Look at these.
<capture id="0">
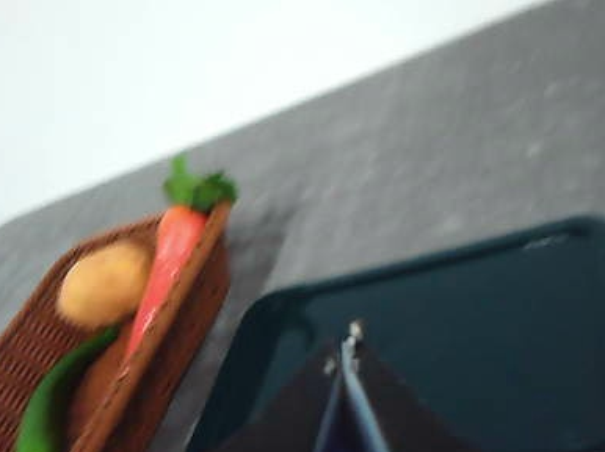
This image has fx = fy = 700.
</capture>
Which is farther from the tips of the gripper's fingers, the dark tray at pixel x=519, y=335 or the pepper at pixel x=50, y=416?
The pepper
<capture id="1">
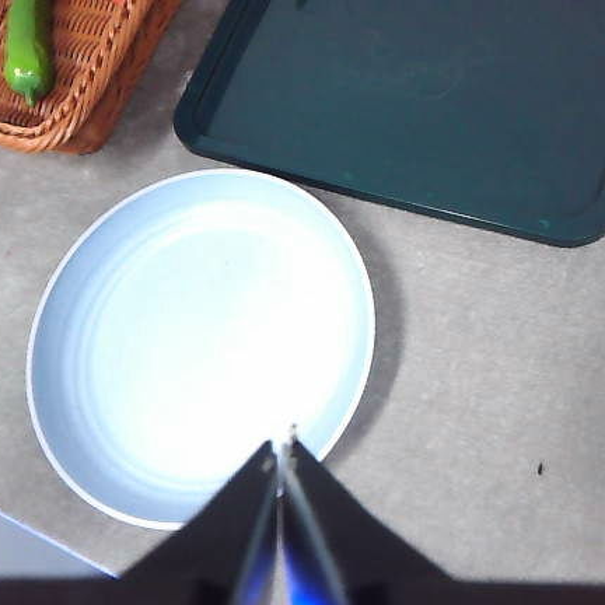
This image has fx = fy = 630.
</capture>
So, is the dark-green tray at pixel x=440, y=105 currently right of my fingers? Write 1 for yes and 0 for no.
1
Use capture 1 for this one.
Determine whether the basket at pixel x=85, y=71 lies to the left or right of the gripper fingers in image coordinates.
Left
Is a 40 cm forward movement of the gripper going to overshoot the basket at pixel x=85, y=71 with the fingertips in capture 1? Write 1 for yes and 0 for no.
1
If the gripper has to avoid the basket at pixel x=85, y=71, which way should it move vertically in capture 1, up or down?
Down
